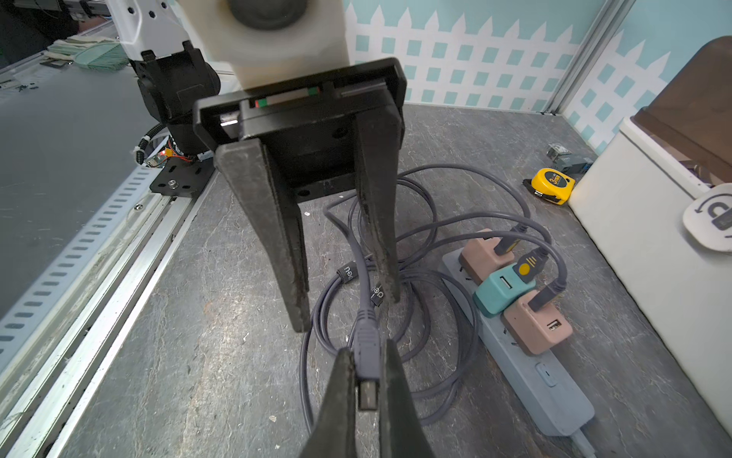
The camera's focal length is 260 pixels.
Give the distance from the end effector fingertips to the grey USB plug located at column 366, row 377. Distance is 1.1 centimeters.
